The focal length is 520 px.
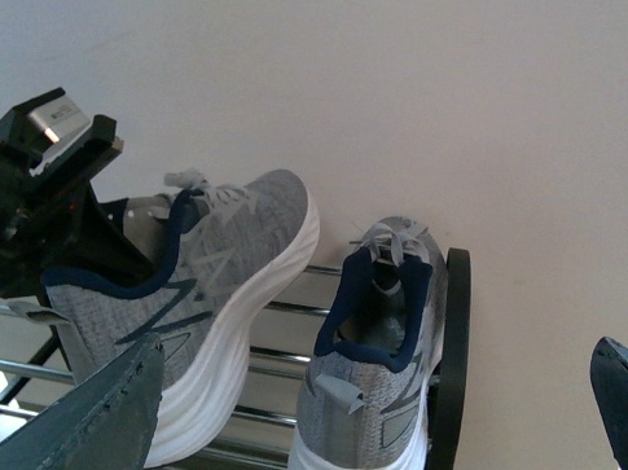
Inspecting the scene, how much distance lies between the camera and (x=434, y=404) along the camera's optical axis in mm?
348

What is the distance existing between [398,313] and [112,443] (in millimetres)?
303

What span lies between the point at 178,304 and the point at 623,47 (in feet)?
1.297

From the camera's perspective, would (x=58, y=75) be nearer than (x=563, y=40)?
No

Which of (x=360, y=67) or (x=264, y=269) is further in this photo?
(x=360, y=67)

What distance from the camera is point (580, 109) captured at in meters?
0.436

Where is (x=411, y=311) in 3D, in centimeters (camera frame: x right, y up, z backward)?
(6.2, -4.9, -32.7)

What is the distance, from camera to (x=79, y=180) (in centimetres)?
27.3

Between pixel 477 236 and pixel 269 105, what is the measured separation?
244 millimetres

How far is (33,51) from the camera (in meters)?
0.530

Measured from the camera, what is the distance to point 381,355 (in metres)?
0.278

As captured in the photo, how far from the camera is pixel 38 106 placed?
0.912 ft

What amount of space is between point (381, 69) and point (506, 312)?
29.8 cm

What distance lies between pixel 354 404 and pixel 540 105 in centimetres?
31.5

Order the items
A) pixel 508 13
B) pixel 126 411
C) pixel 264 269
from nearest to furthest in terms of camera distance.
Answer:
1. pixel 126 411
2. pixel 264 269
3. pixel 508 13

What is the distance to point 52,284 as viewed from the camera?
0.282m

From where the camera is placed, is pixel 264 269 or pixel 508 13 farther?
pixel 508 13

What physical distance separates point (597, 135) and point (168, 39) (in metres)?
0.402

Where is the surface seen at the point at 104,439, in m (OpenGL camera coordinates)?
(-0.032, -0.031, -0.079)

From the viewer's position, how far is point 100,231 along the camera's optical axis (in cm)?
29.7

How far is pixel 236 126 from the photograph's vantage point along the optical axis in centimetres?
52.1

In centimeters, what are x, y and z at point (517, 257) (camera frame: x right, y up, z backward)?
(20.9, -2.3, -52.1)

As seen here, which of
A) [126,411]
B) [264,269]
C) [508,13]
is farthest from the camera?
[508,13]
